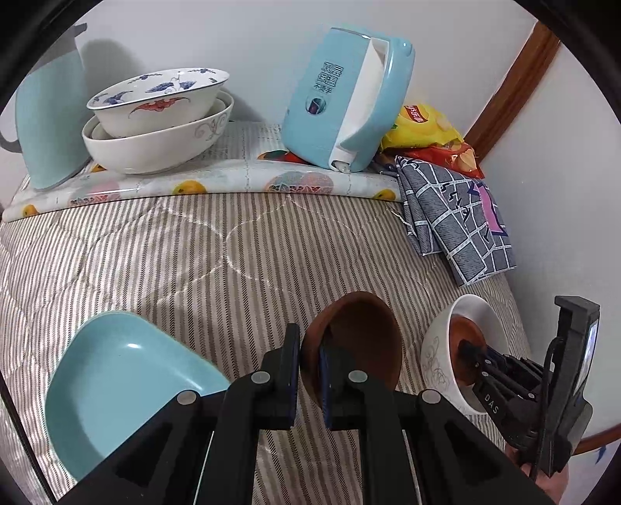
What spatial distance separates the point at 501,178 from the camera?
1.393ft

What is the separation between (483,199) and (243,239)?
0.407 meters

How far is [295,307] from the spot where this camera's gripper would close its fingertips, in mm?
78

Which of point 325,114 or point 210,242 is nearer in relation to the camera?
point 210,242

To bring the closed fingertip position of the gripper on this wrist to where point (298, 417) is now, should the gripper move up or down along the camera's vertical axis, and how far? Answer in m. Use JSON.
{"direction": "down", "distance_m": 0.080}

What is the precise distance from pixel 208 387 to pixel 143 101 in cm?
24.1

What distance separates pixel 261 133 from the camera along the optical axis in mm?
331

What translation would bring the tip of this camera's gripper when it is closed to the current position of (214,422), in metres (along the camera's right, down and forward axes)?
(-0.030, 0.015, -0.068)

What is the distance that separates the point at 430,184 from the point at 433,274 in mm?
119

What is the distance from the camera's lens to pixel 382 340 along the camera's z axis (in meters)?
0.136

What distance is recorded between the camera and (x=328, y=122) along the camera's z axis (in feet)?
0.819

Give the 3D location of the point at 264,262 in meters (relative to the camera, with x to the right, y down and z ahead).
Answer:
(-0.039, -0.008, 0.221)

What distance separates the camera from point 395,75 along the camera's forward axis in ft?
0.528

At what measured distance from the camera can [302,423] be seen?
16.0 cm

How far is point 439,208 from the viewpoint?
0.848 feet

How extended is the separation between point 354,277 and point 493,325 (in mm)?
177

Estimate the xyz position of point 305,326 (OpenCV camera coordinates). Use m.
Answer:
(-0.001, 0.048, 0.201)

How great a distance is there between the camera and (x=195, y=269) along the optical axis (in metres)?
0.196

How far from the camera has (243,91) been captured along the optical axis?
0.985 feet

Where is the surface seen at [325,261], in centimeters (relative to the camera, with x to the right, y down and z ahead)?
(1.9, -0.9, 24.2)

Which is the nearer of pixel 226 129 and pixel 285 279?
pixel 285 279

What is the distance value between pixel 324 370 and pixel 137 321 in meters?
0.128

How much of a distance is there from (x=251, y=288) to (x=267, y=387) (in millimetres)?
138

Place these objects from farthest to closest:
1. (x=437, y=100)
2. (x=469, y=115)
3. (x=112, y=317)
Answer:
(x=469, y=115) → (x=437, y=100) → (x=112, y=317)

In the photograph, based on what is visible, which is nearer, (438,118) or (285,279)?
(285,279)

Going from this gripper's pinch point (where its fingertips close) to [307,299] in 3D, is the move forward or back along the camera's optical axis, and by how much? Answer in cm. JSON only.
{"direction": "forward", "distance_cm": 8.5}

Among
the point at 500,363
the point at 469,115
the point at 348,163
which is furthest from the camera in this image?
the point at 469,115
